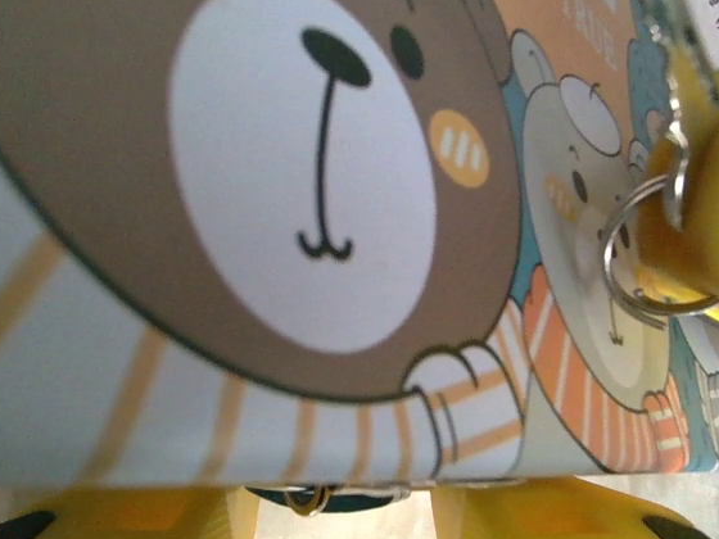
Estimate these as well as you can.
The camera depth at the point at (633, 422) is 6 cm.
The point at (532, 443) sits 5 cm from the camera.
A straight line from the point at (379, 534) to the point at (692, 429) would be 8 cm long.
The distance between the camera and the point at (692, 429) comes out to 8 cm.
